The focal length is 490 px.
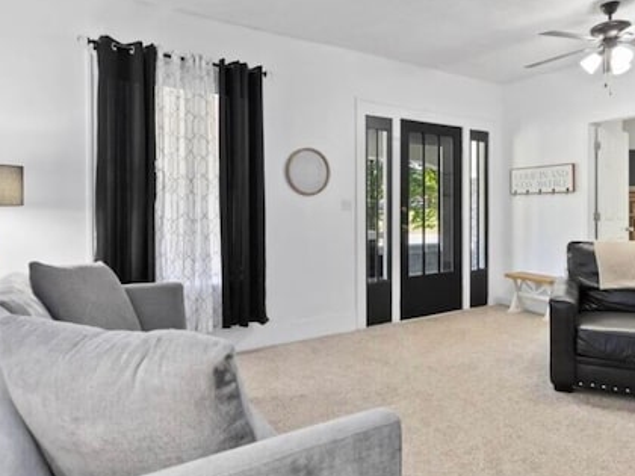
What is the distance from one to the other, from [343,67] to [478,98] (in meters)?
1.77

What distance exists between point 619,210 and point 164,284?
443 centimetres

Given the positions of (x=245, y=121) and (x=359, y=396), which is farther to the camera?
(x=245, y=121)

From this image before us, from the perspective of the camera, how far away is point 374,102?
183 inches

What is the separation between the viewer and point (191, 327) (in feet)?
12.2

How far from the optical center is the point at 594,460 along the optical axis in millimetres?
2053

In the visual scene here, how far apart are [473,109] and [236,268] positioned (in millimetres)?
3212

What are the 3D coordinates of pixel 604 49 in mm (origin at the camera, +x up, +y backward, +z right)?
(1364, -3314, 2064)

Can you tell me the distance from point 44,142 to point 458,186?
377cm

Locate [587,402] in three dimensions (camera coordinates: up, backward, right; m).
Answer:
(-0.94, -2.66, 1.54)

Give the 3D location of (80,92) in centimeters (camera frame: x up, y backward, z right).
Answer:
(97, -347, -155)

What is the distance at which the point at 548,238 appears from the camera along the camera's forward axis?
5.07 m

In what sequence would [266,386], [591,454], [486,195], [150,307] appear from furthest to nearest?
[486,195]
[266,386]
[150,307]
[591,454]

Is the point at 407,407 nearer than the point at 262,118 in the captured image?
Yes

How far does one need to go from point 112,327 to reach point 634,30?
356cm

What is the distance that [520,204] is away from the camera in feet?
17.6

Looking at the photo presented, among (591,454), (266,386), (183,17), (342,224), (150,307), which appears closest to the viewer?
(591,454)

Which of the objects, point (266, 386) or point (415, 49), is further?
point (415, 49)

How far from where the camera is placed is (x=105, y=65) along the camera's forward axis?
3.40 m

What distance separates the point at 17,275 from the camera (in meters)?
2.28

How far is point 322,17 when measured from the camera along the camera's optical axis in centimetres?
376

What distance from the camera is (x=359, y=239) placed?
4611mm

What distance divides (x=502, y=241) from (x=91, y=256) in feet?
13.7
